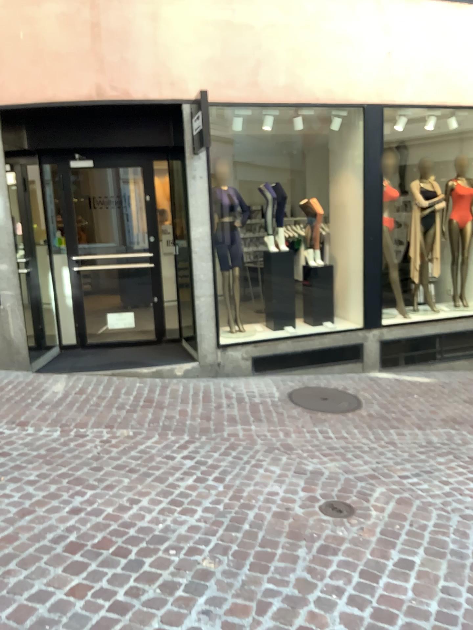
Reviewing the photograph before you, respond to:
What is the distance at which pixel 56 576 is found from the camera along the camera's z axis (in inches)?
87.8

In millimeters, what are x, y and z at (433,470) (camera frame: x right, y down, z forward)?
(1309, 1048, 3543)

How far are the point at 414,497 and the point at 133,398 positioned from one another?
2.66 m

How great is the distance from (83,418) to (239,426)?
124 centimetres

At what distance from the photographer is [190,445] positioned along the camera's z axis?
12.5ft

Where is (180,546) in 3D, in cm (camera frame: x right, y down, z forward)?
(-27, 109, 248)

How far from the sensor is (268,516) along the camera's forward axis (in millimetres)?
2809

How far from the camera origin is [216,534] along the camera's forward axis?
2.61 metres

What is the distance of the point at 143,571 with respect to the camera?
7.48 ft

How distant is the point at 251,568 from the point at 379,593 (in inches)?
21.5

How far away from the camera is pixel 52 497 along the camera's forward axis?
2914 millimetres

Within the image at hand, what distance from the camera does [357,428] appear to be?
14.4 feet

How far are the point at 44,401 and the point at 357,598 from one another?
10.7 ft

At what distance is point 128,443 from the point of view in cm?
379

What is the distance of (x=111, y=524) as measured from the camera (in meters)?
2.66

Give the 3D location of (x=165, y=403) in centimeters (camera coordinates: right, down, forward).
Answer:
(-65, 82, 479)
